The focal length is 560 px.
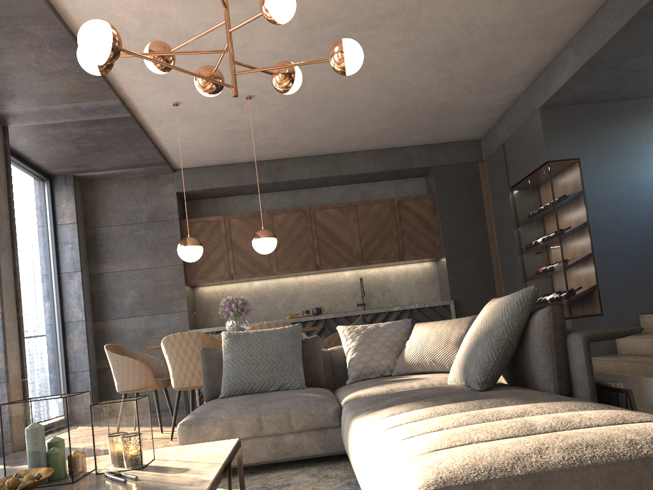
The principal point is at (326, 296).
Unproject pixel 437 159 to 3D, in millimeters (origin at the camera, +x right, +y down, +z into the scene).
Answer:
(1470, -1817, 7483)

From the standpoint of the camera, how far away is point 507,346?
2319 millimetres

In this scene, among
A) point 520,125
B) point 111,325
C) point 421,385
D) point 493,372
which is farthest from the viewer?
point 111,325

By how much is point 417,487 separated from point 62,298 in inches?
258

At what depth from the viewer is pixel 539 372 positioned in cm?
224

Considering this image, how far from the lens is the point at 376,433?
1820 millimetres

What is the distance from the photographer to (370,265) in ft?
24.8

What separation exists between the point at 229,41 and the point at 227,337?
68.6 inches

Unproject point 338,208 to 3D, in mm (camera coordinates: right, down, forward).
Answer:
(166, -1170, 7517)

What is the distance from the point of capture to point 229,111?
225 inches

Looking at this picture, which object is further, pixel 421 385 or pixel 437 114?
pixel 437 114

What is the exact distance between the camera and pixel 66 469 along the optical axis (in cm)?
170

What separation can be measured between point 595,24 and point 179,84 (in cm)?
357

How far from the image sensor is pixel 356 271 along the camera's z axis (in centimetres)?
781

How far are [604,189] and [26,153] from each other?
6.12 m

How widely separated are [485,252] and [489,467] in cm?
648

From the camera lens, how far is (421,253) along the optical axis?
296 inches

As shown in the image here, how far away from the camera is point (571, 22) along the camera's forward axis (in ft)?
15.6

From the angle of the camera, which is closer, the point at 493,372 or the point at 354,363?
the point at 493,372

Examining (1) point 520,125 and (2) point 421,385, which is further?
(1) point 520,125

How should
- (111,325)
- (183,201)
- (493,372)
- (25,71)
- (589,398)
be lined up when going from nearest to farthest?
(589,398) < (493,372) < (25,71) < (111,325) < (183,201)

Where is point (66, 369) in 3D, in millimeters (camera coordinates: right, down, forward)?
(-3096, 870, 6710)

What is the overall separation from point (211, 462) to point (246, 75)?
4.11 meters
